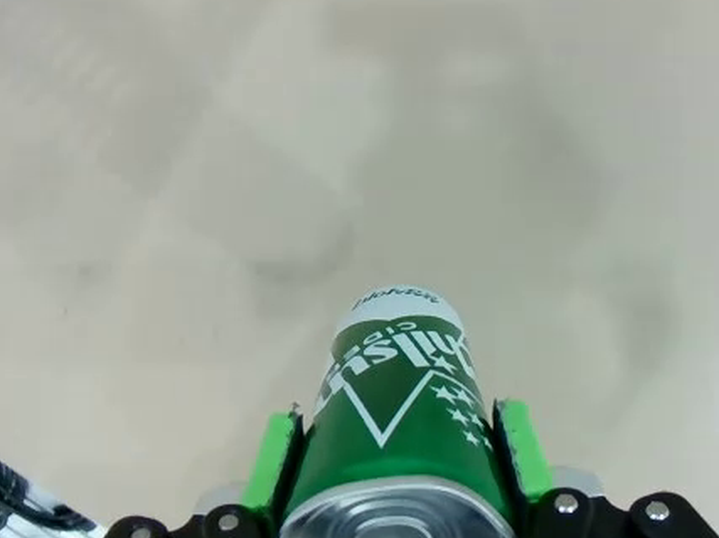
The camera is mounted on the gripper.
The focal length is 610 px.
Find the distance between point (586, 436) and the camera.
approx. 31.0 centimeters
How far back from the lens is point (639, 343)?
approx. 29.2 centimeters
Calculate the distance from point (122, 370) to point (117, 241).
approx. 6.9 centimeters
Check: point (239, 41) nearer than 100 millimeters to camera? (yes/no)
no
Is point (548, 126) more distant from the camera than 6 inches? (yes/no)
yes
